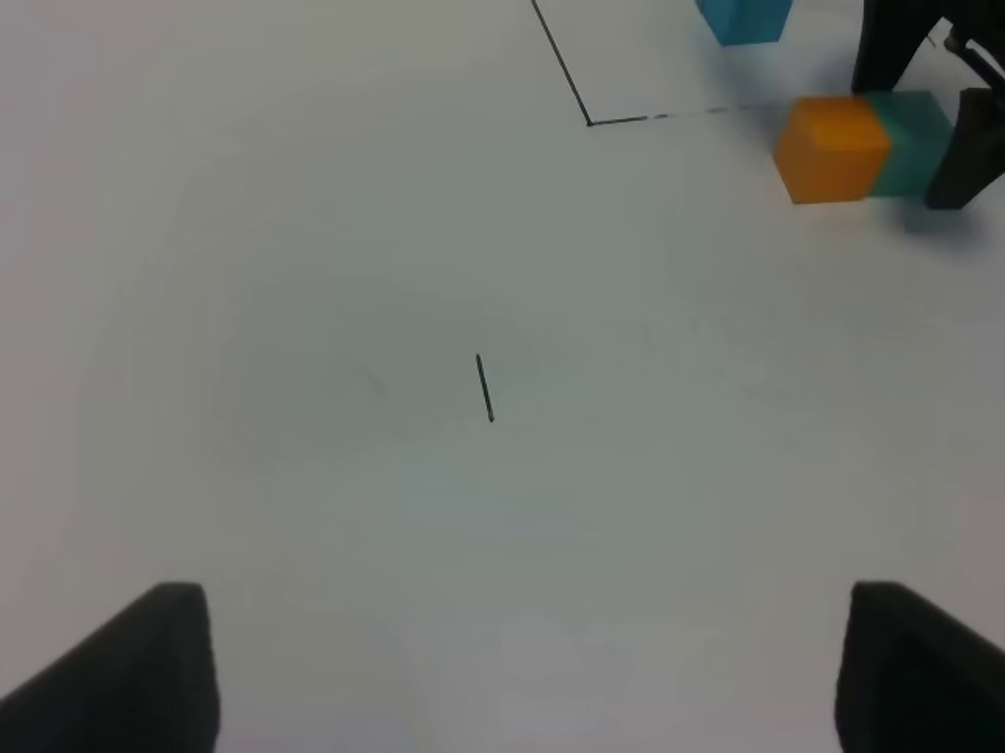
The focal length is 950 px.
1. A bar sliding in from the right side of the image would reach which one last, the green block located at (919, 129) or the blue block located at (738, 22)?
the blue block
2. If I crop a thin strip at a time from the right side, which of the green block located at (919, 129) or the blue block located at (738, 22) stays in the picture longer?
the blue block
